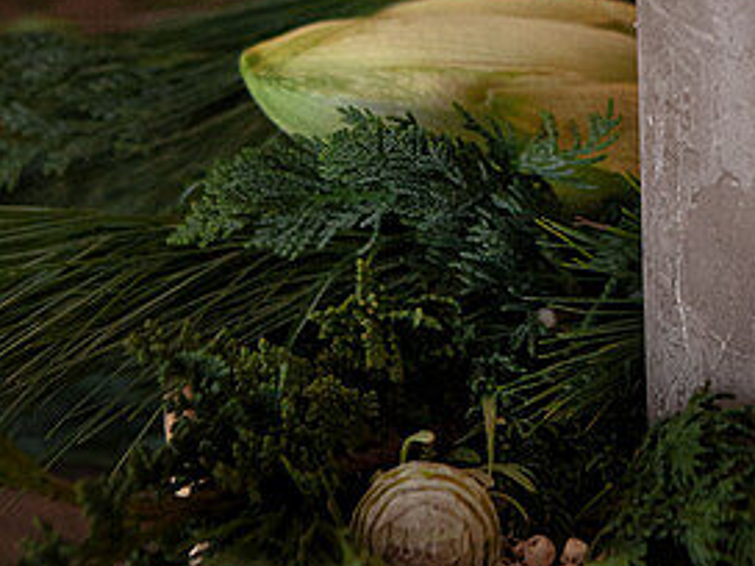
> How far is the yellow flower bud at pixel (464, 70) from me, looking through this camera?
Close to 29.6 inches.
